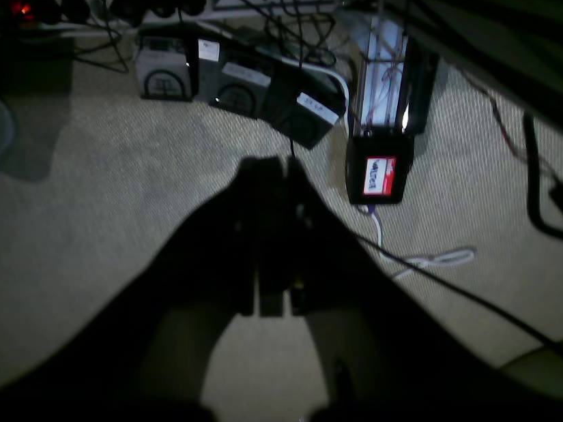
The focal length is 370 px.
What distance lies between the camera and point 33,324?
2.744 feet

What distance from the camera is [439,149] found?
61.3 centimetres

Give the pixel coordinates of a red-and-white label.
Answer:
[379, 174]

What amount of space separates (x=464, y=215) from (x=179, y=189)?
51.7cm

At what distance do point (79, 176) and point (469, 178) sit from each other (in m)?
0.67

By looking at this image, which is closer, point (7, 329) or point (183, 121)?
point (183, 121)

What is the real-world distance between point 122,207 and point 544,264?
82.1cm

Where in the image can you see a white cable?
(430, 260)

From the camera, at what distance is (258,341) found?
818 mm

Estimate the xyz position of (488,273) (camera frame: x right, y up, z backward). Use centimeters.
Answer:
(41.8, -12.5, -76.6)

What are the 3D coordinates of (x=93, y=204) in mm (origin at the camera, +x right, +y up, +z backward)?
(-339, 11, -655)

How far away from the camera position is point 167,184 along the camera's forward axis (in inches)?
25.27

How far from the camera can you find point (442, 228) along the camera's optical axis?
70.5cm

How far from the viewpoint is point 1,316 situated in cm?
82.2

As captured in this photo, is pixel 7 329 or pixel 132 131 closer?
pixel 132 131

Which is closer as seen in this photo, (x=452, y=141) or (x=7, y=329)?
(x=452, y=141)

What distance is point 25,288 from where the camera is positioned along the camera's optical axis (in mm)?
770

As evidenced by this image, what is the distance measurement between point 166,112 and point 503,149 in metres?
0.54

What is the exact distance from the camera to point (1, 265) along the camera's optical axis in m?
0.73
